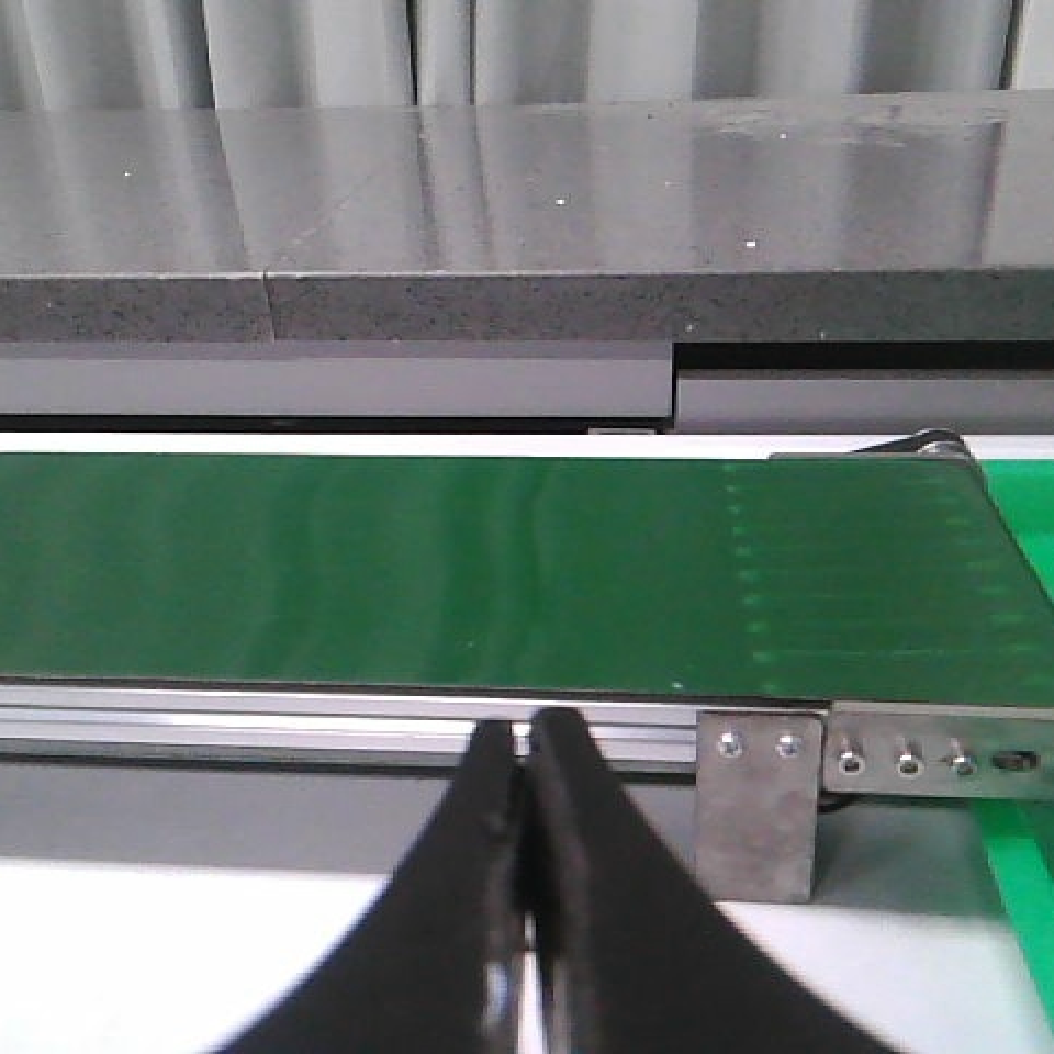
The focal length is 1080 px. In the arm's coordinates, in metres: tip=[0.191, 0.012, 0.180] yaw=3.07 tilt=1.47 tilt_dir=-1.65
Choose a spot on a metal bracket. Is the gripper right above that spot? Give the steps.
Metal bracket: pixel (765, 802)
Spot straight below the gripper: below the picture
Gap right in the picture ≈ 0.063 m
Gap up in the picture ≈ 0.145 m
Picture right, in the arm's axes = (cos(yaw), sin(yaw)) = (cos(3.07), sin(3.07)) = (-0.997, 0.072)
Picture up, in the arm's axes = (-sin(yaw), cos(yaw)) = (-0.072, -0.997)
Move = gap right · picture right + gap up · picture up = 0.063 · (-0.997, 0.072) + 0.145 · (-0.072, -0.997) = (-0.073, -0.140) m
Target = tip + move = (0.191, 0.012) + (-0.073, -0.140) = (0.118, -0.128) m
Length of the move = √((-0.073)² + (-0.140)²) = 0.158 m
Lined up (within 0.02 m)? 0.158 ≥ 0.02, so no
